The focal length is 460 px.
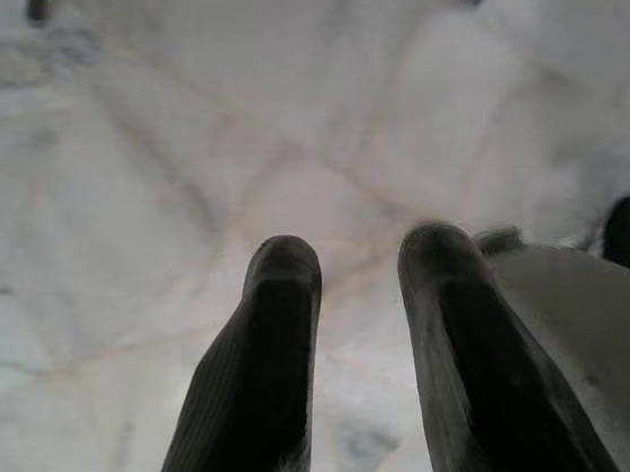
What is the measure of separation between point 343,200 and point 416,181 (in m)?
0.103

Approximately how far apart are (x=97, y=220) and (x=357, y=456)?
0.545m

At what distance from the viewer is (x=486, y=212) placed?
0.611 metres

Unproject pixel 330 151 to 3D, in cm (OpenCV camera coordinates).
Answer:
(2.1, -11.7, 63.5)

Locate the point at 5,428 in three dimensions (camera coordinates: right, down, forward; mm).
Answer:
(-538, 335, 812)

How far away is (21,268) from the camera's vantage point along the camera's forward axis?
793mm

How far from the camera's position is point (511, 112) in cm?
59.3

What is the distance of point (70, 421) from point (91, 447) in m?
0.057

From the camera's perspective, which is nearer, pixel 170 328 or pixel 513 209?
pixel 513 209

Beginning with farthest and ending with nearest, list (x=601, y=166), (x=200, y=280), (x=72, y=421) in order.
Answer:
(x=72, y=421) > (x=200, y=280) > (x=601, y=166)

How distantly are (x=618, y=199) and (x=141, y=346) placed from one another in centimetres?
71.8

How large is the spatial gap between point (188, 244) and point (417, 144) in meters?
0.361

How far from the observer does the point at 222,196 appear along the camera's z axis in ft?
2.192

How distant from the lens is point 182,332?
704 millimetres

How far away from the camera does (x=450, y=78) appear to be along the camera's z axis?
1.971ft

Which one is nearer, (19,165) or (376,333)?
(376,333)

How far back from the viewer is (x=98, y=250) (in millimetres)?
744

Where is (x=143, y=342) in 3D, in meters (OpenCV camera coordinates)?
(-0.268, 0.166, 0.726)

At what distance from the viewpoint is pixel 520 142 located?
23.38 inches

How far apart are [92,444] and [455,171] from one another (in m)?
0.729

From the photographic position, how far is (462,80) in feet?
1.964

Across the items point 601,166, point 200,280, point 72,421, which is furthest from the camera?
point 72,421
